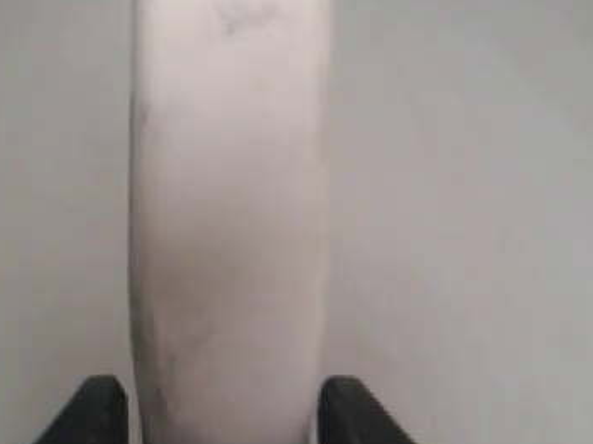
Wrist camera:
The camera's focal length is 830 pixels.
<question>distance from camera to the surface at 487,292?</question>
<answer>Somewhere near 31.4 cm.</answer>
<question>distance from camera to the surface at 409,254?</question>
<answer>Somewhere near 32.9 cm.</answer>
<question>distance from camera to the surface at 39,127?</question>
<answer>Somewhere near 38.8 cm.</answer>
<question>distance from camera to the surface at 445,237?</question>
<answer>Somewhere near 33.9 cm.</answer>
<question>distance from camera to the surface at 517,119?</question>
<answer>Somewhere near 42.4 cm.</answer>
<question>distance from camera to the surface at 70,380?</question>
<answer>Somewhere near 26.2 cm.</answer>
